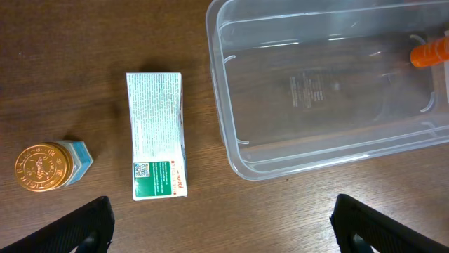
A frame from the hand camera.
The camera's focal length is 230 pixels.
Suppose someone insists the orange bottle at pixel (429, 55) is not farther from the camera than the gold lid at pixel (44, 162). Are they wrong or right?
Wrong.
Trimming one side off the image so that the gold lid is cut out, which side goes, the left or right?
Left.
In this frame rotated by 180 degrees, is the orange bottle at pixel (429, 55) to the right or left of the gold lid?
Left.
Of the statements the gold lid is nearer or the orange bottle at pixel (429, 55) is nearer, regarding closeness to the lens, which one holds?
The gold lid is nearer.
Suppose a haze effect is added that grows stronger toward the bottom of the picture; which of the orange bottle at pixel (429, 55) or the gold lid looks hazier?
The gold lid.
